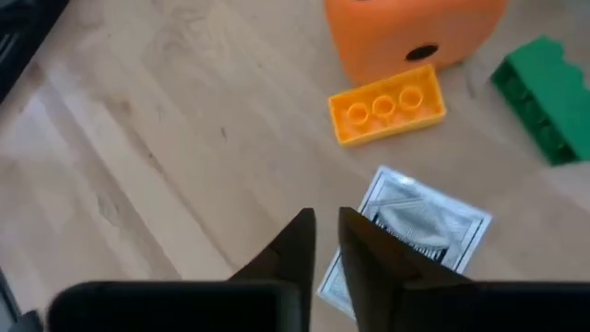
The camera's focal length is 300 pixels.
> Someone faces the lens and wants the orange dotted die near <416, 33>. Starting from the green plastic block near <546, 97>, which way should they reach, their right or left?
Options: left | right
right
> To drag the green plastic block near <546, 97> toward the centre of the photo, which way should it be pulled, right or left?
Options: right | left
left
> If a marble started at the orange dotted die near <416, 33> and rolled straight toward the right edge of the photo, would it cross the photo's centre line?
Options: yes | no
no
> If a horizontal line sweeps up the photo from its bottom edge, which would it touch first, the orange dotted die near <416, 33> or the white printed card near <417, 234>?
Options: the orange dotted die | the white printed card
the white printed card
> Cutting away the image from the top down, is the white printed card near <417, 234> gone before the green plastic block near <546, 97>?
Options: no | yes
no
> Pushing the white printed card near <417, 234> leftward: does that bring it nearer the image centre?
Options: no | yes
yes
